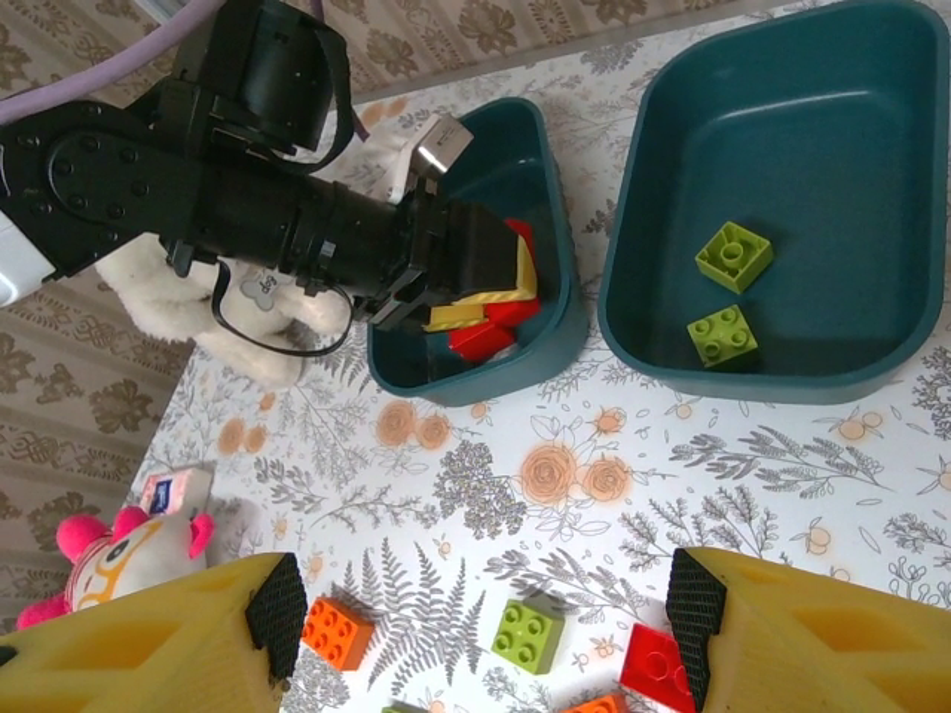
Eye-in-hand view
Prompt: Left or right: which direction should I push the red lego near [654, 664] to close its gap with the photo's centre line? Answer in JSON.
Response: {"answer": "left"}

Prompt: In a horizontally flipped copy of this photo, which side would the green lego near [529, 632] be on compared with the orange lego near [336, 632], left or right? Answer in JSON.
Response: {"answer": "left"}

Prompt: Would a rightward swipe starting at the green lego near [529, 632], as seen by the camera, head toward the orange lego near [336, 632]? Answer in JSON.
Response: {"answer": "no"}

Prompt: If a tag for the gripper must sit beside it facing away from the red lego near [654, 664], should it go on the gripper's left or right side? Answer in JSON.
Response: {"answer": "left"}

